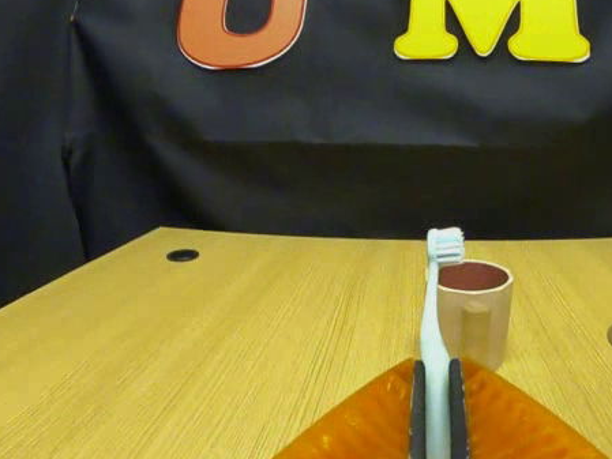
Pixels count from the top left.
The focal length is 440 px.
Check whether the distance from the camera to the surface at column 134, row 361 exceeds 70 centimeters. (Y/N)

N

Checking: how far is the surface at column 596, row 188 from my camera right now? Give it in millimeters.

Close to 614 millimeters.

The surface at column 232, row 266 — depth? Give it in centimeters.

62 centimeters from the camera.

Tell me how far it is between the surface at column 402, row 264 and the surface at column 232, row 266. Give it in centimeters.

24 centimeters or so.

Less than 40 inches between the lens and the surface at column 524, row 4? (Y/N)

Y

